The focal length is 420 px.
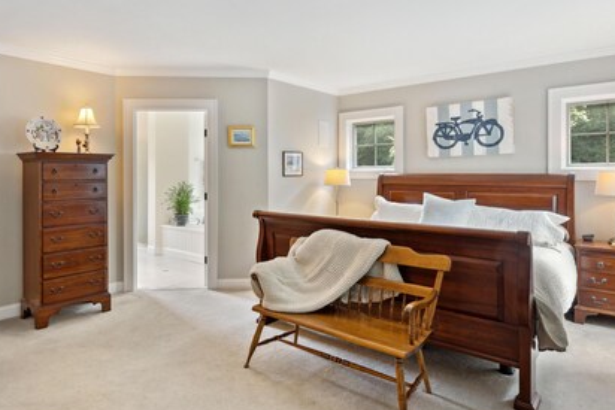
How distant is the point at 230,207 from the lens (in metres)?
4.78

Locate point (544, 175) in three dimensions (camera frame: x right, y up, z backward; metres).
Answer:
(2.34, 0.32, -4.39)

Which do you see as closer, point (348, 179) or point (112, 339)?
point (112, 339)

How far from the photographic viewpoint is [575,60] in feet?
13.9

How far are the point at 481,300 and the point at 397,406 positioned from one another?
772 mm

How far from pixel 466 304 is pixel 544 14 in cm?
224

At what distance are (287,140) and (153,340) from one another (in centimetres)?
279

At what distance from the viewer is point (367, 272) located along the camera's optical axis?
2752mm

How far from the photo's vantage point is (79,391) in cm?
249

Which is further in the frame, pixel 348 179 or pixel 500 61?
pixel 348 179

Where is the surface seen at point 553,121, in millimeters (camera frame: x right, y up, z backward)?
(2441, 855, -4369)

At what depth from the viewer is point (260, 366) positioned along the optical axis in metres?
2.90

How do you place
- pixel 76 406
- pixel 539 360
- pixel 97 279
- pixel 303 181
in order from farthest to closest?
pixel 303 181, pixel 97 279, pixel 539 360, pixel 76 406

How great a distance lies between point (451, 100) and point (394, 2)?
2.39 metres

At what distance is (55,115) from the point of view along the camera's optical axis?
3.90 m

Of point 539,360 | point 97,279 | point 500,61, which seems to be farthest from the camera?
point 500,61

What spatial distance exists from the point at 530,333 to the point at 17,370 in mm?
3160

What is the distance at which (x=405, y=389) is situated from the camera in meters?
2.37

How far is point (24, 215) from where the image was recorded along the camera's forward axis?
3.70 m

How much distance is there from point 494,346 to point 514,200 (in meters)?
2.38

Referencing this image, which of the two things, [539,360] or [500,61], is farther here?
[500,61]

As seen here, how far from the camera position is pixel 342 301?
9.56 feet

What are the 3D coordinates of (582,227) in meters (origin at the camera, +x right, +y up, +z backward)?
(2.61, -0.20, -4.26)
